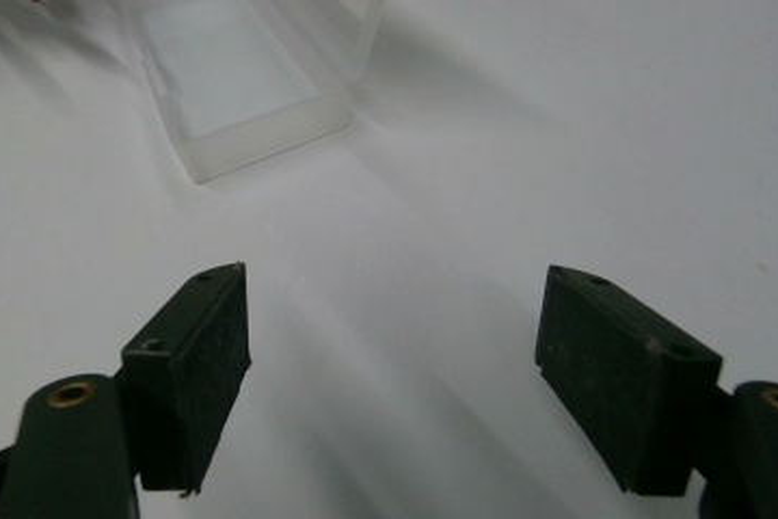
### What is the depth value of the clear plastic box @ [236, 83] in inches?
The camera is 8.8 inches from the clear plastic box @ [236, 83].

